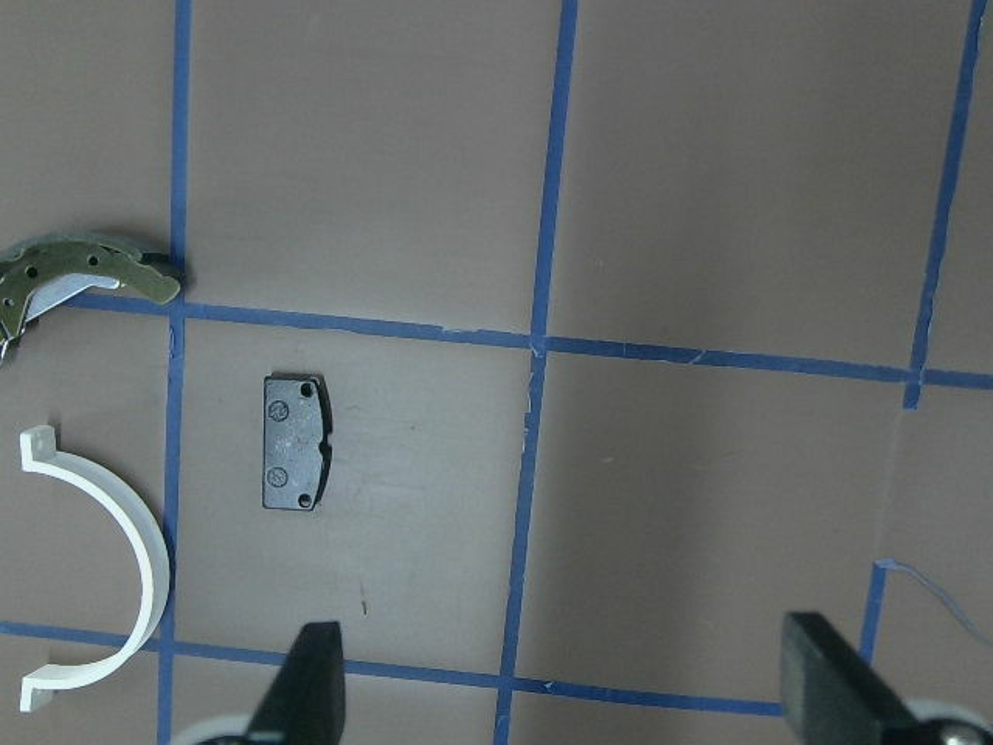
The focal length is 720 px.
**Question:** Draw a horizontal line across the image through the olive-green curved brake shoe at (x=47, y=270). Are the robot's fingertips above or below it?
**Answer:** below

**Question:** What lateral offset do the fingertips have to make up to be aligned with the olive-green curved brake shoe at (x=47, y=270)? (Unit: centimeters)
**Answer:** 30 left

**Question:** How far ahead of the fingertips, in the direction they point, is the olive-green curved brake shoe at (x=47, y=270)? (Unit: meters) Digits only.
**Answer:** 0.30

